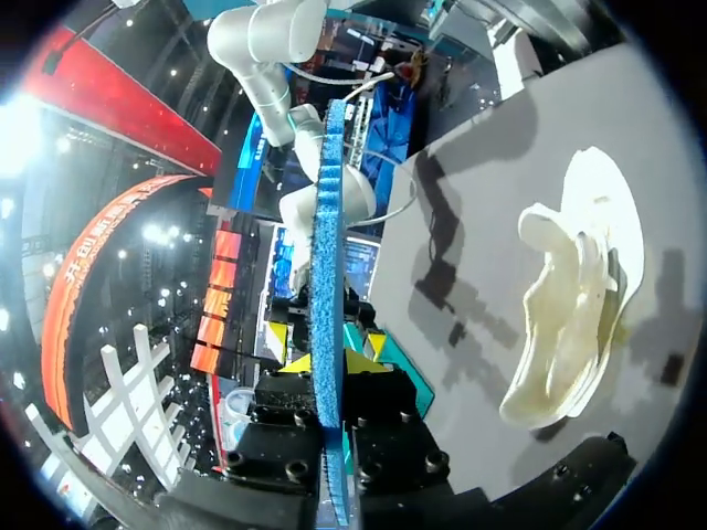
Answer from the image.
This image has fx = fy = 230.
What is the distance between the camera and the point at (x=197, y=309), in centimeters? About 531.5 centimeters.
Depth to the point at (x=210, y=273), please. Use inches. About 210.9 inches.
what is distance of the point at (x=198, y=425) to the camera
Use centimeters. About 486.0 centimeters.
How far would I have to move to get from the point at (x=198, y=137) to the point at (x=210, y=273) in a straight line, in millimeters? About 3388 millimeters.
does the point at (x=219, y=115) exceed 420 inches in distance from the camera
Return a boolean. False
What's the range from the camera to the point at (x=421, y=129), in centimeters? About 250.0 centimeters.
